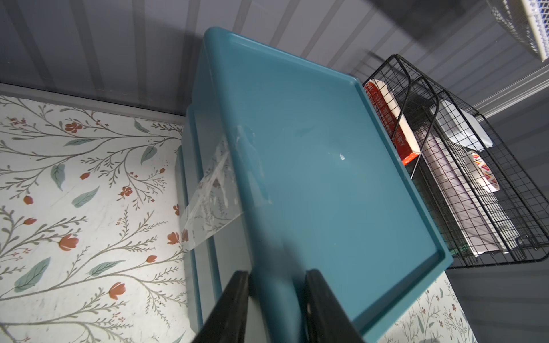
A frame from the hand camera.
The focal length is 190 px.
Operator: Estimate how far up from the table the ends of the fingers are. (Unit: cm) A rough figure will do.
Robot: 20
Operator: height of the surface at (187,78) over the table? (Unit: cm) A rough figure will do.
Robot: 6
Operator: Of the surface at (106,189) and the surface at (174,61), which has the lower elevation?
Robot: surface at (106,189)
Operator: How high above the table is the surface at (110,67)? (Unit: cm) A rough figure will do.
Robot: 4
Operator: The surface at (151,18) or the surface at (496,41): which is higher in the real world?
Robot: surface at (496,41)
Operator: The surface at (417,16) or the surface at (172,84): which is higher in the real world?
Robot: surface at (417,16)
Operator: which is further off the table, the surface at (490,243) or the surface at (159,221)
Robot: surface at (490,243)
